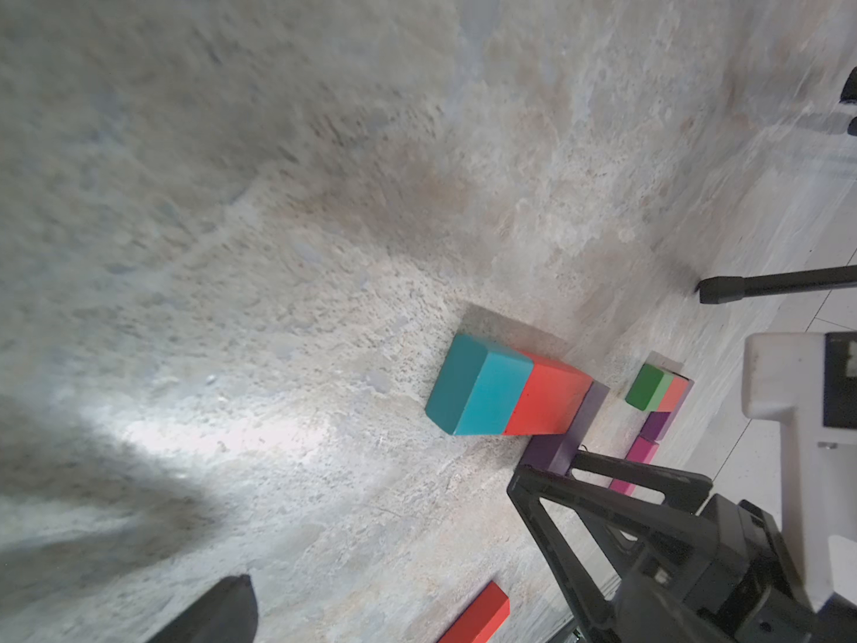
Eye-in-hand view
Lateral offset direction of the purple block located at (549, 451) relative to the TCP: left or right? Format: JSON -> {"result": "right"}
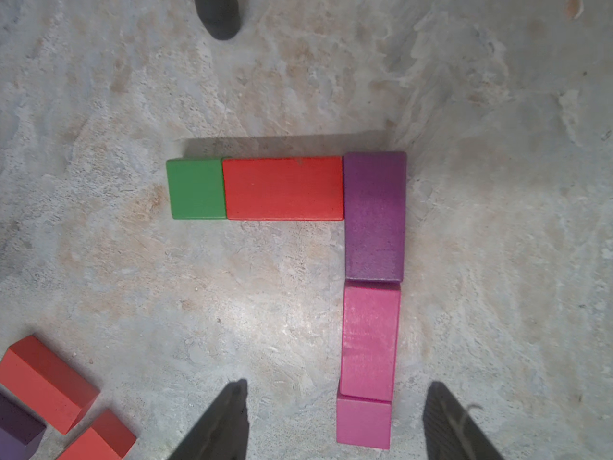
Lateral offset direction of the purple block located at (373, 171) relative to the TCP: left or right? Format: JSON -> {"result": "right"}
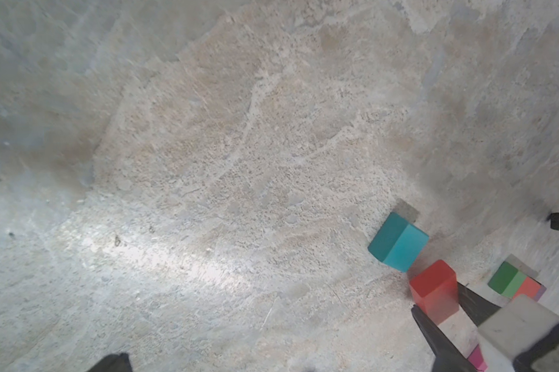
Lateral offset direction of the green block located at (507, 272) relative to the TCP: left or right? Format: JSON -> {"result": "right"}
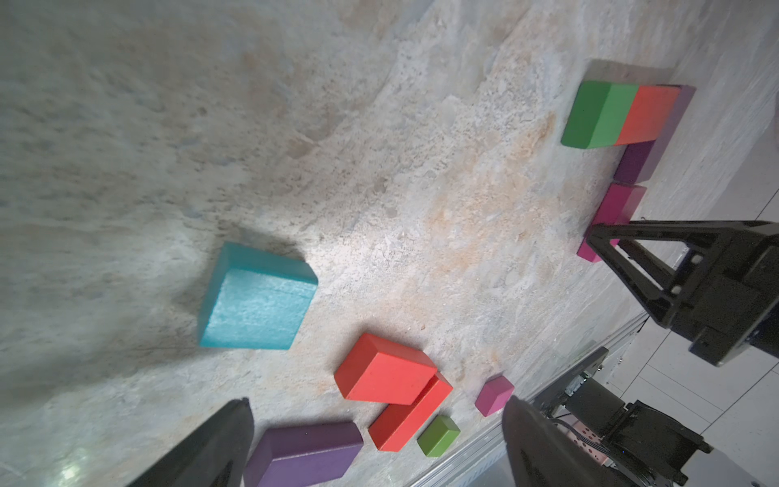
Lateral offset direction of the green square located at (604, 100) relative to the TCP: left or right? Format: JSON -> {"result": "right"}
